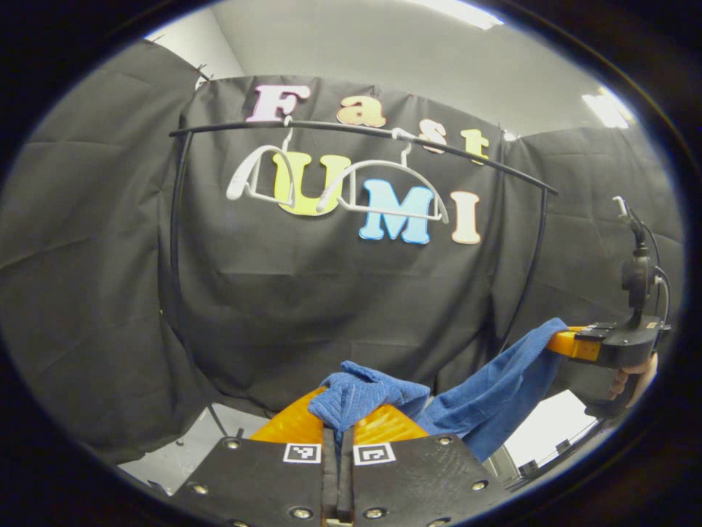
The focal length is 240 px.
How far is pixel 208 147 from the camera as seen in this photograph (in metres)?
0.764

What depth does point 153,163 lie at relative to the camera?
650 mm

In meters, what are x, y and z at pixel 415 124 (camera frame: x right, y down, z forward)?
(0.318, -0.744, 0.887)

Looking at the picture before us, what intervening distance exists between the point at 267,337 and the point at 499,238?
47.77 inches

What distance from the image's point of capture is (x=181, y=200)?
2.502 feet

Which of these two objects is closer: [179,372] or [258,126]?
[258,126]

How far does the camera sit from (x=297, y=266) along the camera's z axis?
0.899m

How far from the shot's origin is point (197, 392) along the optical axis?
90.3 cm

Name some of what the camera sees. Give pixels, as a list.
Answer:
- bare hangers (338, 187)
- blue garment (490, 395)

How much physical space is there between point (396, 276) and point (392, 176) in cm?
49.1

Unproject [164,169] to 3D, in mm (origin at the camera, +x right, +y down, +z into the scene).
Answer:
(-829, -494, 718)

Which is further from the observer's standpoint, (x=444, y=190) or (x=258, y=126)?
(x=444, y=190)

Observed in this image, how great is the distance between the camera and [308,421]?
0.085 meters

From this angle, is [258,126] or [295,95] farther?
[295,95]

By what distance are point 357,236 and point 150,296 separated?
0.938 meters

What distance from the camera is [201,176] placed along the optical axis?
77.4 centimetres

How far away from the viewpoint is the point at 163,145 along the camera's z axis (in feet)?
2.189

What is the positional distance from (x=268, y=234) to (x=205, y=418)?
1290mm
